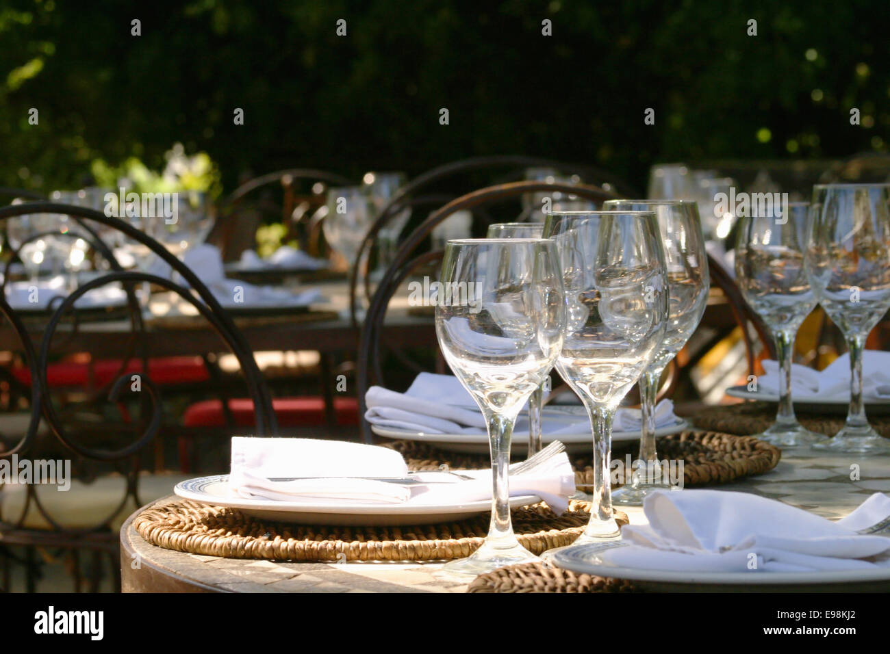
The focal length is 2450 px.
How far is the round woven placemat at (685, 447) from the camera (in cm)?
180.6
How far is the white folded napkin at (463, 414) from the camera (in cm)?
183.5
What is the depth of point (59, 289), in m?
3.53
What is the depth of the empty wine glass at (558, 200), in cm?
417.1
